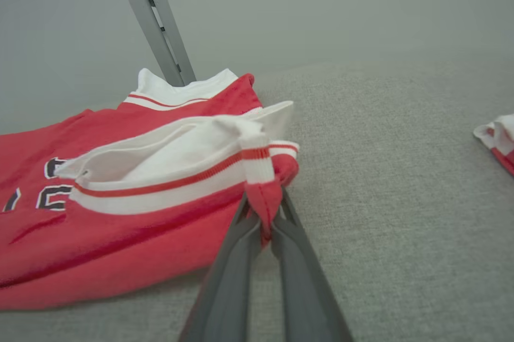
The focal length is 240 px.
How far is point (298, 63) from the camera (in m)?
0.589
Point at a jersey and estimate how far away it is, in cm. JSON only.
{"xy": [95, 228], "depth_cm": 13.1}
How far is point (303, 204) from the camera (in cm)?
14.4
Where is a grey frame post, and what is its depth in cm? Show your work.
Position in the image: (162, 42)
Opposite edges: (149, 46), (179, 32)
Span in the image = sqrt((179 - 149)^2 + (46 - 32)^2) = 33 px
Physical span: about 8.1 cm
Distance = focal length * physical span / span in the image = 240 * 8.1 / 33 = 58.9 cm
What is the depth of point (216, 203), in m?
0.113
